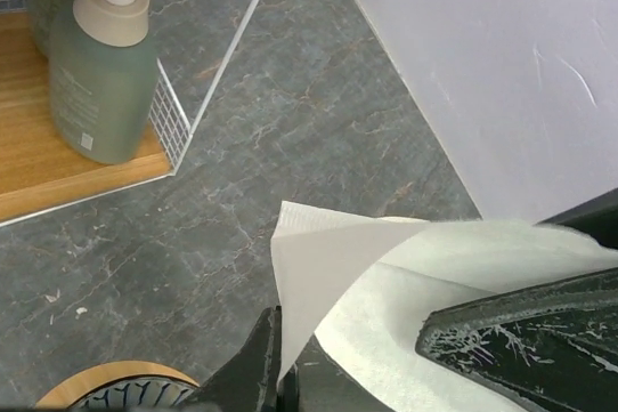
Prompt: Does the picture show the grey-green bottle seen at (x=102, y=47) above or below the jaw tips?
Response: above

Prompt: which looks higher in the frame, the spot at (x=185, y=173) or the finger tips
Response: the spot at (x=185, y=173)

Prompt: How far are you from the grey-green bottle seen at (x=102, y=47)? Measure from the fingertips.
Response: 0.263 meters

